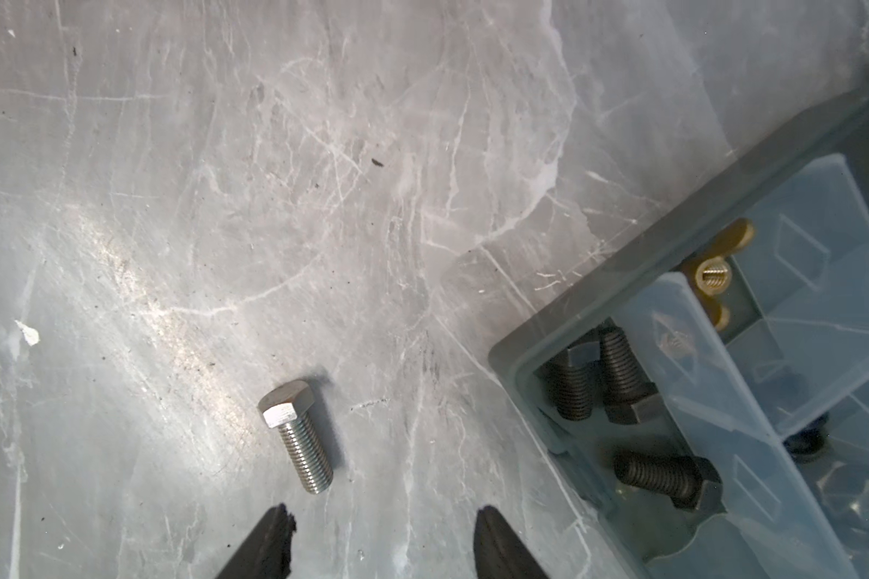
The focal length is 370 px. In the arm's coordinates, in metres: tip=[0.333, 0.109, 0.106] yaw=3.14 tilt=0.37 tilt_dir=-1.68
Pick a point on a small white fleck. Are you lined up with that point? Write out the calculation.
Small white fleck: pixel (27, 334)
Spot straight below the gripper: (370, 402)
Offset right in the image ~ -0.167 m
Offset up in the image ~ 0.035 m
Image right, in the arm's axes = (cos(yaw), sin(yaw)) = (cos(3.14), sin(3.14)) = (-1.000, 0.002)
Image up, in the arm's axes = (-sin(yaw), cos(yaw)) = (-0.002, -1.000)
Move = offset right * image right + offset up * image up = -0.167 * (-1.000, 0.002) + 0.035 * (-0.002, -1.000) = (0.167, -0.035) m
Target = tip + move = (0.333, 0.109) + (0.167, -0.035) = (0.500, 0.074) m
Length of the move = sqrt(0.167**2 + (-0.035)**2) = 0.171 m
Lined up (within 0.02 m)? 0.171 >= 0.02, so no
